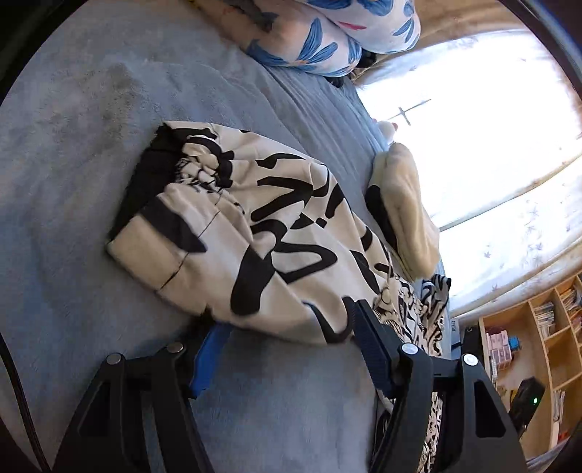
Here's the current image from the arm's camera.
Q1. How far off is point <274, 90> from whoever took this picture, in cm? Tell me briefly.
A1. About 28.5 cm from the camera.

Q2. Based on this photo, what's the distance between point <189, 357> and point <281, 252>, in cm? Tell me briefly.
A2. Close to 8.6 cm.

Q3. Estimate how far from the lens point <262, 378> is. Measure in cm. Tell me briefly.
A3. About 12.3 cm.

